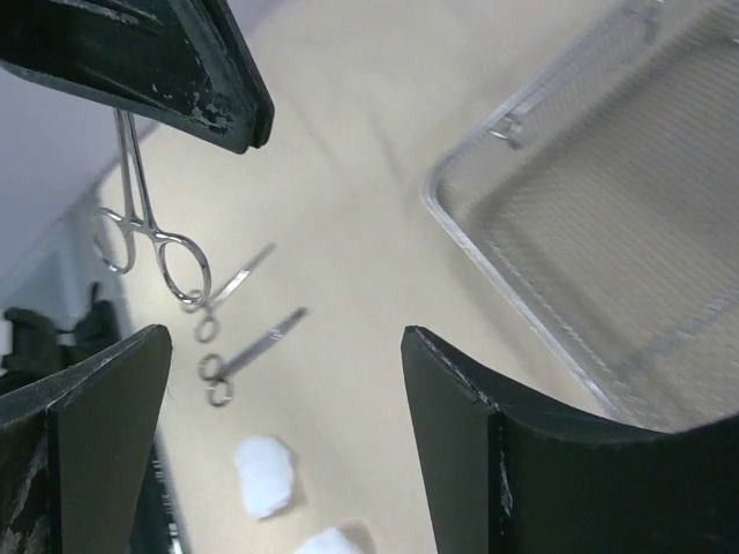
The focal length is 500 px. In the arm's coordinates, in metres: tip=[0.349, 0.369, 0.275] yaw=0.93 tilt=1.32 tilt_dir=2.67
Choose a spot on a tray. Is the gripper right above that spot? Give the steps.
Tray: at (607, 195)
Going straight down, the gripper lands at: (495, 424)
Error right in the picture ~ 0.099 m
Error up in the picture ~ 0.150 m
Picture right, in the arm's axes = (cos(yaw), sin(yaw)) = (cos(0.93), sin(0.93)) = (0.598, 0.802)
Picture up, in the arm's axes = (-sin(yaw), cos(yaw)) = (-0.802, 0.598)
Move = error right * picture right + error up * picture up = 0.099 * (0.598, 0.802) + 0.150 * (-0.802, 0.598) = (-0.061, 0.169) m
New position = tip + move = (0.349, 0.369) + (-0.061, 0.169) = (0.288, 0.538) m
Length of the move = sqrt((-0.061)**2 + 0.169**2) = 0.180 m
Lined up (within 0.02 m)? 0.180 >= 0.02, so no
